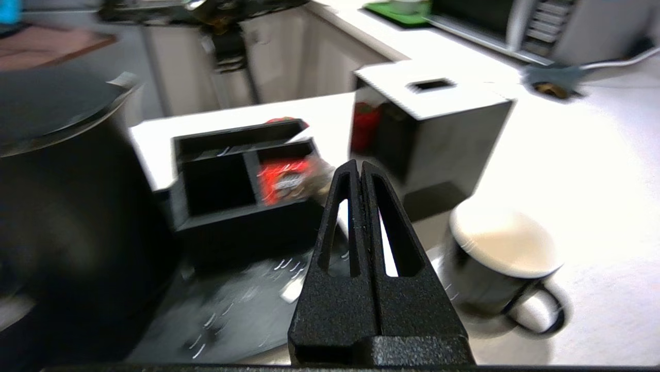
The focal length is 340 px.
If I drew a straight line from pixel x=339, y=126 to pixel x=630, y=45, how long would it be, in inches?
34.5 inches
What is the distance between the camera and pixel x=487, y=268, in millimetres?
276 millimetres
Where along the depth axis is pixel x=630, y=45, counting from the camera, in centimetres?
87.9 centimetres
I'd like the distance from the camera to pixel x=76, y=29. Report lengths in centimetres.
103.5 centimetres
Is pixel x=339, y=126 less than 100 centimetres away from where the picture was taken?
yes
